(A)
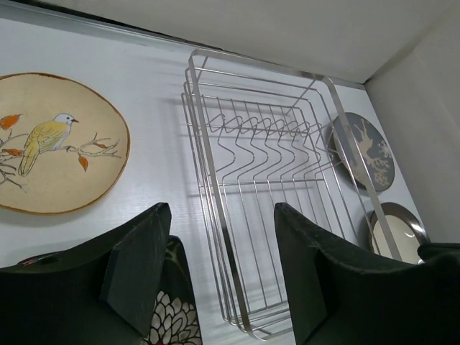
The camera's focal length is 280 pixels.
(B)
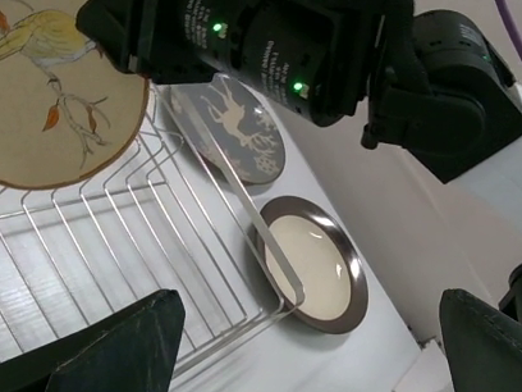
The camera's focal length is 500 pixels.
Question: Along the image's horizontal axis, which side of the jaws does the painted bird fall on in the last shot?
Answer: left

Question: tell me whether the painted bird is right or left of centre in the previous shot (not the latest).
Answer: left

